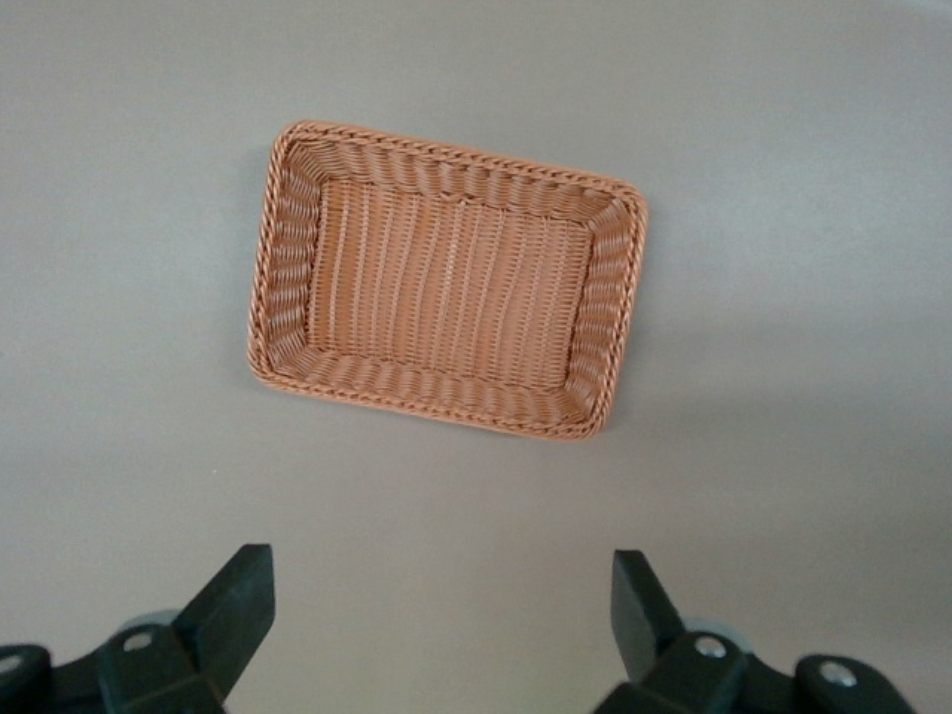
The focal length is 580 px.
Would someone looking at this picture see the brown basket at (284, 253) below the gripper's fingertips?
No.
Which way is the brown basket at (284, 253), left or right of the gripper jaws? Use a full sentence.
To bring the tool in line with the brown basket at (284, 253), nudge it left.
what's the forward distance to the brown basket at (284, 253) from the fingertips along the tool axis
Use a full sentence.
Counting only the direction the gripper points, the brown basket at (284, 253) is ahead of the jaw tips by 39.0 centimetres.
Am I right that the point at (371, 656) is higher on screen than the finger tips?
No.
